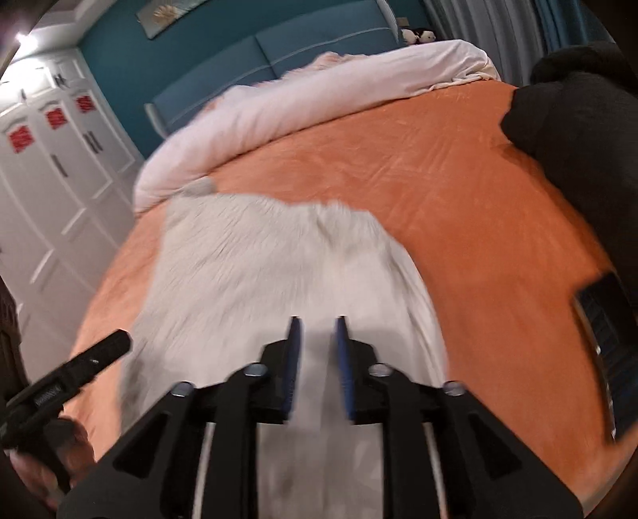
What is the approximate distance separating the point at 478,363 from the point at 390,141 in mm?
455

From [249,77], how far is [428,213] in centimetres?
167.7

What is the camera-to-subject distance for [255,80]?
51.20 inches

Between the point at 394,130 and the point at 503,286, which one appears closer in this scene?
the point at 503,286

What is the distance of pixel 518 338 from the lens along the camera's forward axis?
0.156 m

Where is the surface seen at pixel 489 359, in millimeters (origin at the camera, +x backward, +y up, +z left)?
(-160, -85, -146)

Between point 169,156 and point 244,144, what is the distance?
0.365m

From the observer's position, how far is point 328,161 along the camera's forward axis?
1.627 ft

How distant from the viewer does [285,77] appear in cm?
113.6

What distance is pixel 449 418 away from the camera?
0.172ft

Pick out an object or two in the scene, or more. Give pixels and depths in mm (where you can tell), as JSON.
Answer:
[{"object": "white garment", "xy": [247, 263]}, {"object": "orange bedspread", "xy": [459, 199], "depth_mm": 279}, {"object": "black garment", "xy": [570, 119]}]

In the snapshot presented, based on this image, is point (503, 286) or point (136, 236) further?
point (136, 236)

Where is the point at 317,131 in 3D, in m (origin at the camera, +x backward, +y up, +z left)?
(-0.675, 0.394, 0.005)

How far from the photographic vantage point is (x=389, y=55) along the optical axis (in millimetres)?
601

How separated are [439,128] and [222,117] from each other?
734mm

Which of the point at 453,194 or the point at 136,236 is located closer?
the point at 453,194

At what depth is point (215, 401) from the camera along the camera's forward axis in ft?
0.217

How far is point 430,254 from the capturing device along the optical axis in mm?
247
